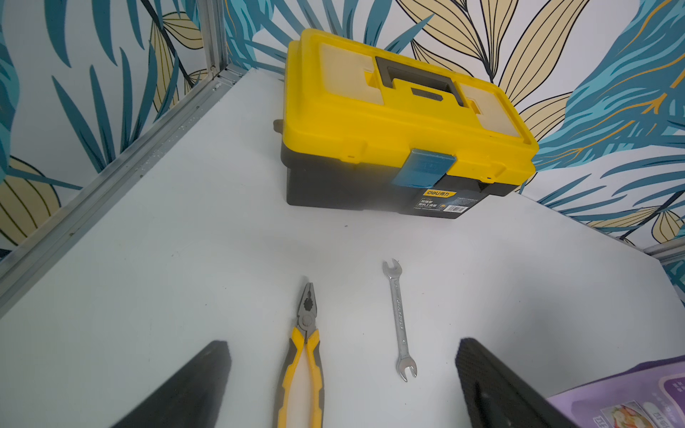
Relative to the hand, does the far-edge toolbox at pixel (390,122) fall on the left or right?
right
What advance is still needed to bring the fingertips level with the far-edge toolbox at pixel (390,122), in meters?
0.209 m
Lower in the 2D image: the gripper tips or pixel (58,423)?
pixel (58,423)
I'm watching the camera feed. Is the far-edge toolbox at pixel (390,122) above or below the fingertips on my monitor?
above
